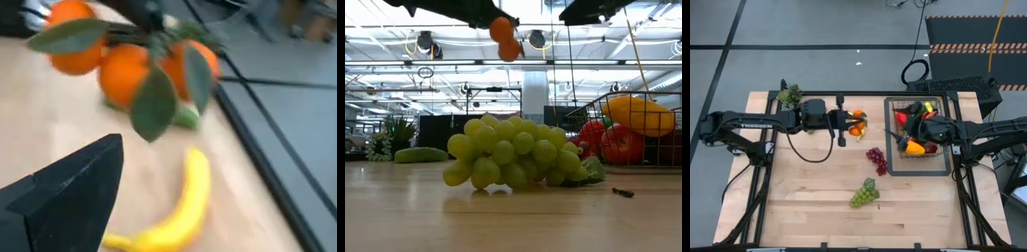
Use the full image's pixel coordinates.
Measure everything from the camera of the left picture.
Vertically, in the gripper's view, how far is the yellow banana at x=187, y=218 from the jaws' center line? Give it in cm. Count up as positive.
-21.8
Before grasping the leafy stem at x=156, y=45, what lateral and vertical alignment move is needed? Give it in cm. Count right and up as positive.
-3.6, 1.2
how much further does the gripper need to advance to be level with the yellow banana at x=187, y=218
Give it in cm.
20.8
